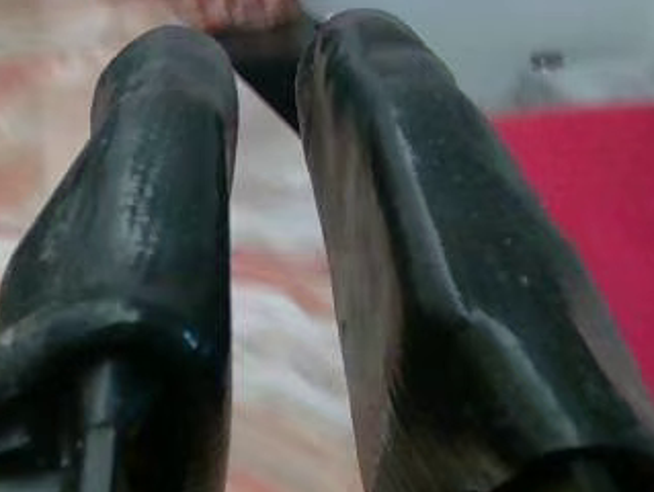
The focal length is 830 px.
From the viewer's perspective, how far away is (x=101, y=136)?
7.9 cm

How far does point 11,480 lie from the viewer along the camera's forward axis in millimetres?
69

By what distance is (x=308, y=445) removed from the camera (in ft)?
0.925

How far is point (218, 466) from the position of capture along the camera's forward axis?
3.10 inches

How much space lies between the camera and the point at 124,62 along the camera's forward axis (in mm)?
91
